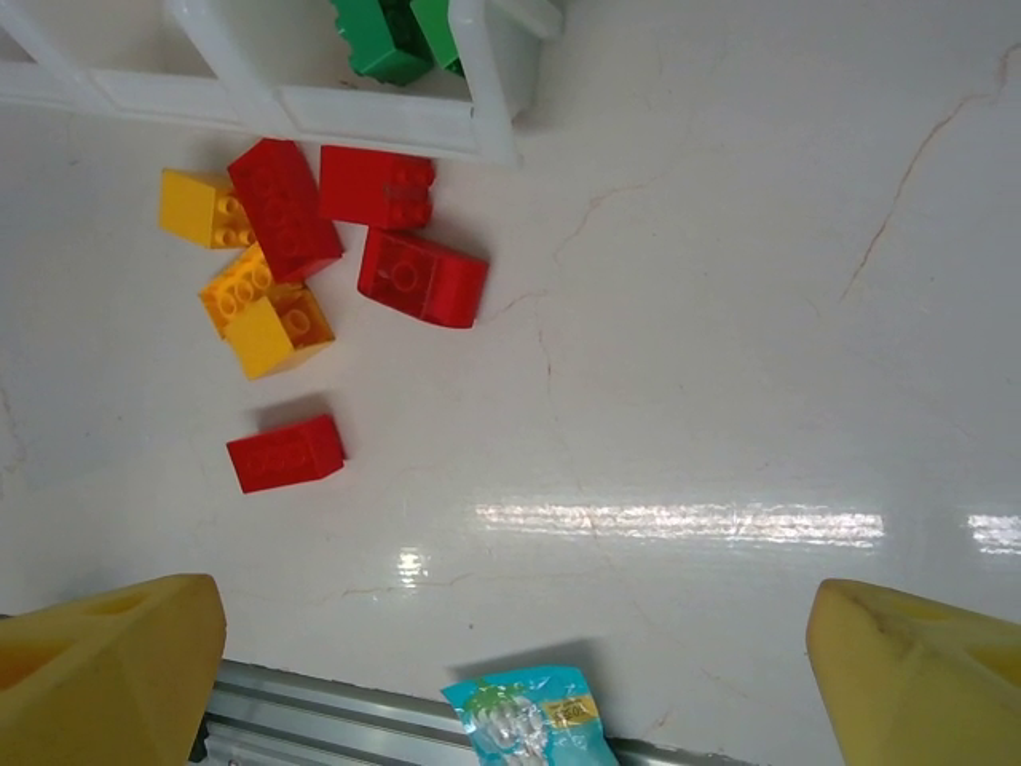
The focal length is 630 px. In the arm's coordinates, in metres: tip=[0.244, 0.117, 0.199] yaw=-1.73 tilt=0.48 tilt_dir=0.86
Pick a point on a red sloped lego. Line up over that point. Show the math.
Red sloped lego: at (275, 184)
Spot straight below the gripper: (696, 372)
Error right in the image ≈ -0.201 m
Error up in the image ≈ 0.080 m
Image right, in the arm's axes = (cos(yaw), sin(yaw)) = (cos(-1.73), sin(-1.73)) = (-0.159, -0.987)
Image up, in the arm's axes = (-sin(yaw), cos(yaw)) = (0.987, -0.159)
Move = error right * image right + error up * image up = -0.201 * (-0.159, -0.987) + 0.080 * (0.987, -0.159) = (0.111, 0.186) m
Target = tip + move = (0.244, 0.117) + (0.111, 0.186) = (0.355, 0.303) m
Distance to move = sqrt(0.111^2 + 0.186^2) = 0.217 m
Already lined up (within 0.02 m)? 0.217 >= 0.02, so no
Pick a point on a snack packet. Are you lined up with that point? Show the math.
Snack packet: at (533, 717)
Spot straight below the gripper: (696, 372)
Error right in the image ≈ -0.068 m
Error up in the image ≈ -0.185 m
Image right, in the arm's axes = (cos(yaw), sin(yaw)) = (cos(-1.73), sin(-1.73)) = (-0.159, -0.987)
Image up, in the arm's axes = (-sin(yaw), cos(yaw)) = (0.987, -0.159)
Move = error right * image right + error up * image up = -0.068 * (-0.159, -0.987) + (-0.185) * (0.987, -0.159) = (-0.172, 0.097) m
Target = tip + move = (0.244, 0.117) + (-0.172, 0.097) = (0.072, 0.214) m
Distance to move = sqrt((-0.172)^2 + 0.097^2) = 0.197 m
Lined up (within 0.02 m)? 0.197 >= 0.02, so no
